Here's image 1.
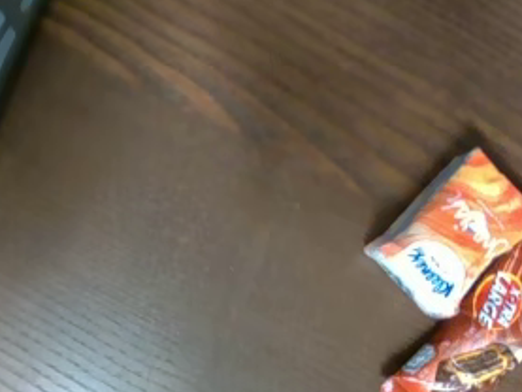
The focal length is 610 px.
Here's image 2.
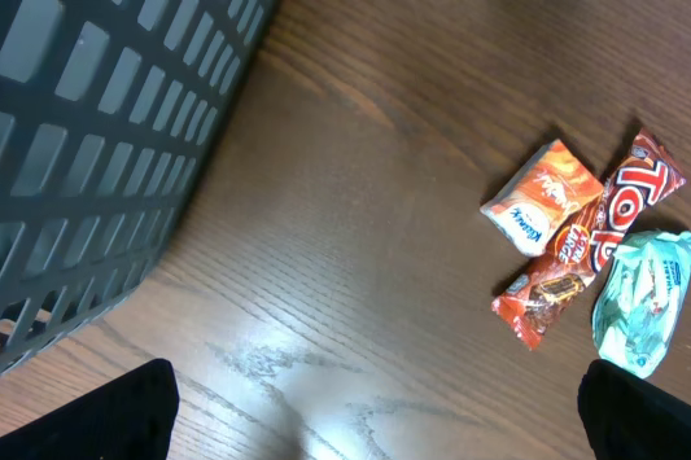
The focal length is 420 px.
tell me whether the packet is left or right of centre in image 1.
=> Right.
